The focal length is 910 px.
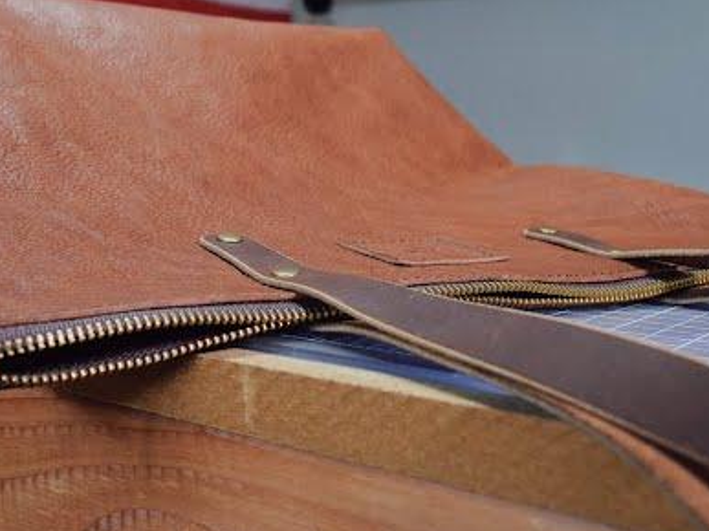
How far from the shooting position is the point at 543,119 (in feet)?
7.77

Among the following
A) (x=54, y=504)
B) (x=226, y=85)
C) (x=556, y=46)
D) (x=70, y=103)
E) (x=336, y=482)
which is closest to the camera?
(x=336, y=482)

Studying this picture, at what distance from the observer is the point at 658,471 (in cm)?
26

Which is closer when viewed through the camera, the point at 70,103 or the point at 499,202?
the point at 70,103

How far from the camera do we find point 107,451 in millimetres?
373

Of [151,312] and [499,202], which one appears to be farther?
[499,202]

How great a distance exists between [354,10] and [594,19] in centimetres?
75

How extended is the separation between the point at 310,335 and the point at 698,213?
0.35 m

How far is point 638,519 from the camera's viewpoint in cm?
27

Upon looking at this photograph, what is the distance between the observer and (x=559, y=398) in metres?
0.28

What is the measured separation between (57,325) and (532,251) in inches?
10.6

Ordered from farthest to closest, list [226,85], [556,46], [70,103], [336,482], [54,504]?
[556,46] > [226,85] > [70,103] > [54,504] > [336,482]

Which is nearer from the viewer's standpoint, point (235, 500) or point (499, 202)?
point (235, 500)

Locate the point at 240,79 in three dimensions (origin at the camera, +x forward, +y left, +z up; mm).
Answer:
(590, 74, 122)

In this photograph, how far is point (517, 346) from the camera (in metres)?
0.30

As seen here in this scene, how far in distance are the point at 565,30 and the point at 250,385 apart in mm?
2142

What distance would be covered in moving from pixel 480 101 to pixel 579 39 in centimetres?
31

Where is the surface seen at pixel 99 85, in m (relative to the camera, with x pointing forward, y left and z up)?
(0.51, 0.15, 0.10)

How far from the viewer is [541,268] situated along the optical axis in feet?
1.52

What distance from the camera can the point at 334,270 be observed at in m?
0.43

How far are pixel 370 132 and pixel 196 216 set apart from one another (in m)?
0.23

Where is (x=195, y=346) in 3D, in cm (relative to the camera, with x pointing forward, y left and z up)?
(35, 6, -3)

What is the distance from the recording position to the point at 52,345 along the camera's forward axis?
0.32 meters
